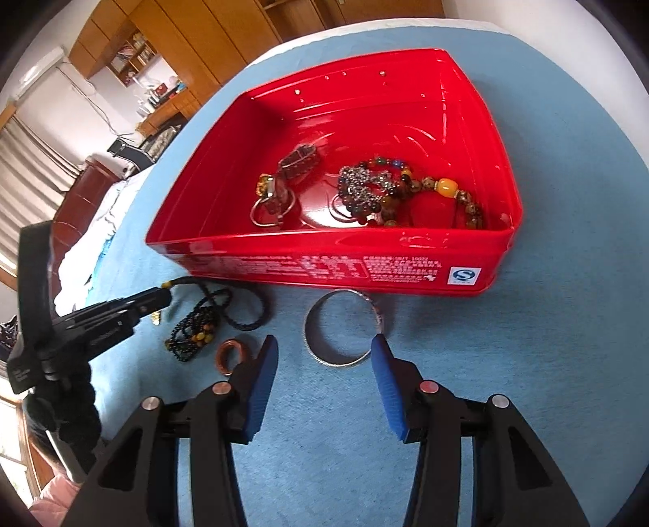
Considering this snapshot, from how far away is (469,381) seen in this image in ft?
0.34

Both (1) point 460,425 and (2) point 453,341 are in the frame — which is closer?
(1) point 460,425

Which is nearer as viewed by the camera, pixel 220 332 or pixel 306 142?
pixel 220 332

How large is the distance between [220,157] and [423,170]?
0.19 m

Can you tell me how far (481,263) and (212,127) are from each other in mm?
258

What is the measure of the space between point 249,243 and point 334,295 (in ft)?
0.20

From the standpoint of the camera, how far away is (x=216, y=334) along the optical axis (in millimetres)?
172

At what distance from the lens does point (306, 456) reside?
0.376 feet

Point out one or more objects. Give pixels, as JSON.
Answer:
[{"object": "silver bangle", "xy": [345, 324]}]

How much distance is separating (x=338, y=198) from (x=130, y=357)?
27.4 centimetres

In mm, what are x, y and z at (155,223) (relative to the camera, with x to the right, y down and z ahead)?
(-136, -42, 165)

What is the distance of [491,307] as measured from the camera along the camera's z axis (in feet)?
0.37

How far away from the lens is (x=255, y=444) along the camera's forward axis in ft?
0.41

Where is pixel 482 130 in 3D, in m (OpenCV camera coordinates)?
(0.090, -0.082, 0.102)

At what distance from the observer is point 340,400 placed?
4.86 inches

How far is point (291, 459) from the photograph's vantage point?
0.380ft

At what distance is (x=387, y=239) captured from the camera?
0.288 ft

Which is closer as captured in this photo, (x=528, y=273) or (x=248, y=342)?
(x=528, y=273)
